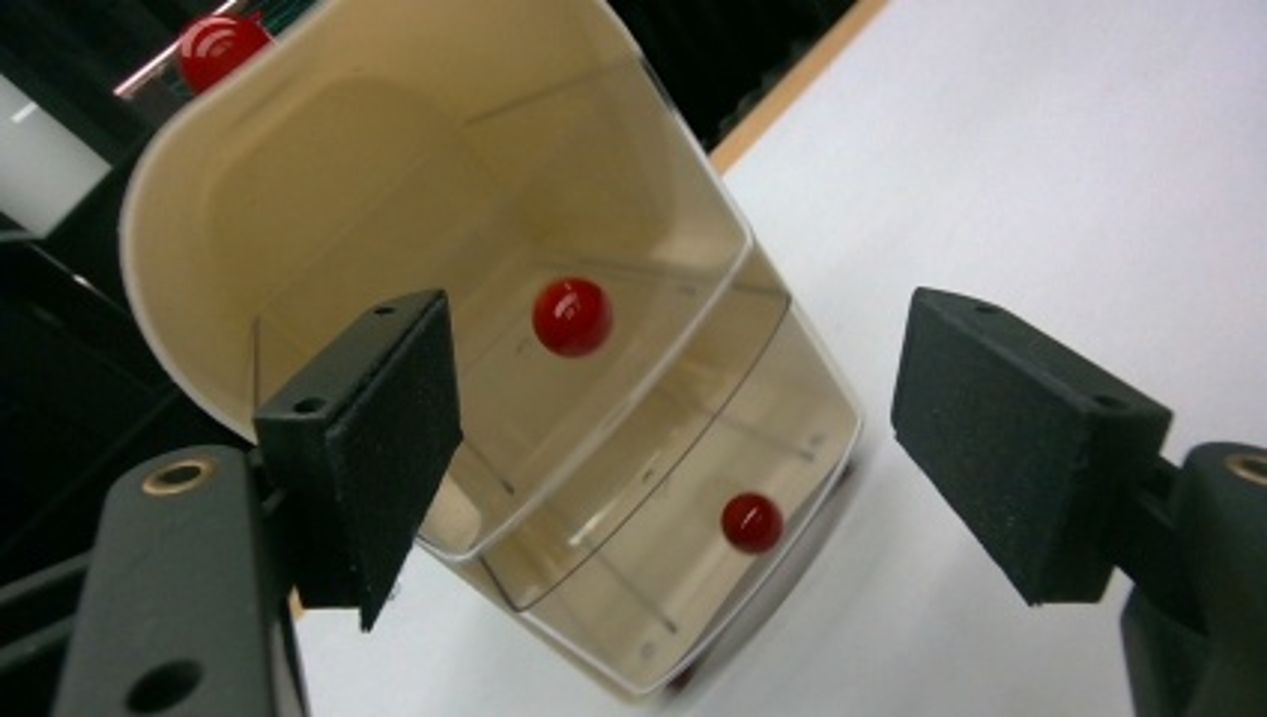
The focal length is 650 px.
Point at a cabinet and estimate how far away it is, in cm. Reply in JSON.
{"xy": [449, 180], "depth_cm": 29.2}
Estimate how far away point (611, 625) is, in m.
0.235
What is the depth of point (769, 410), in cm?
26.3
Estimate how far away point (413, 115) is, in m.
0.277
